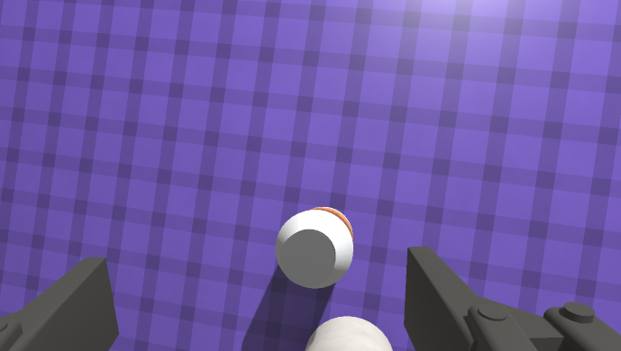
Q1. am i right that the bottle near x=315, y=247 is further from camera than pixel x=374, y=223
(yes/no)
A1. no

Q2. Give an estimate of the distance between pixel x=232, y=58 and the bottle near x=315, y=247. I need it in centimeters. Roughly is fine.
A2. ~21 centimeters

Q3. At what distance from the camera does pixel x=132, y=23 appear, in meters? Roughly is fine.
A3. ~0.38 meters

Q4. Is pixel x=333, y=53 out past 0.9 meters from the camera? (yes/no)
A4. no

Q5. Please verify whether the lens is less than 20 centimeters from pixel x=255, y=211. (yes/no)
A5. no

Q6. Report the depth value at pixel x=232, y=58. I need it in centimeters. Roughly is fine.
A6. ~36 centimeters

